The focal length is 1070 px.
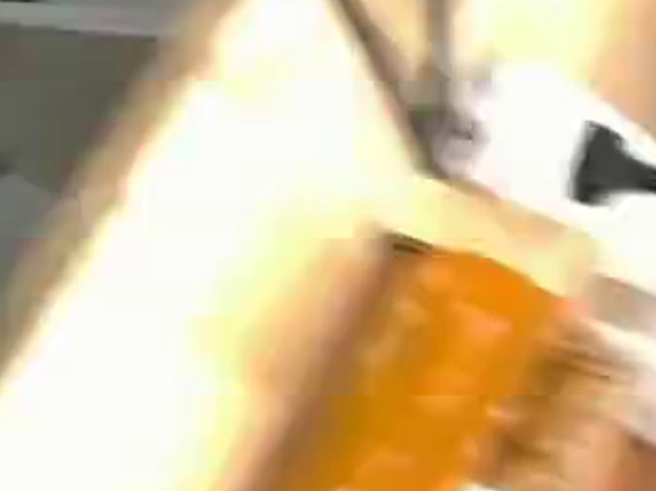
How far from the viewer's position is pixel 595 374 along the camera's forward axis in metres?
0.403

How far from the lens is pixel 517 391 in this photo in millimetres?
372

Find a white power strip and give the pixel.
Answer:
(649, 236)

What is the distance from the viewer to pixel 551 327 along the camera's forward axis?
0.367 meters

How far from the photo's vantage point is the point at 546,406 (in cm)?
39.3
